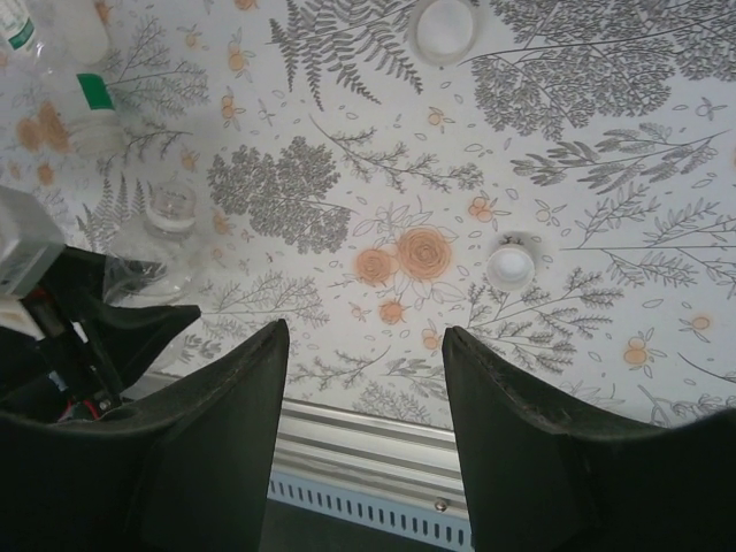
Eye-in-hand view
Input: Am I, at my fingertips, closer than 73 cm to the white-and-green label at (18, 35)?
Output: yes
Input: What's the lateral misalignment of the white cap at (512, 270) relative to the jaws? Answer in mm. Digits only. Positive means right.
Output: 95
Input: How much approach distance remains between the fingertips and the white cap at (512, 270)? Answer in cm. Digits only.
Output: 11.4
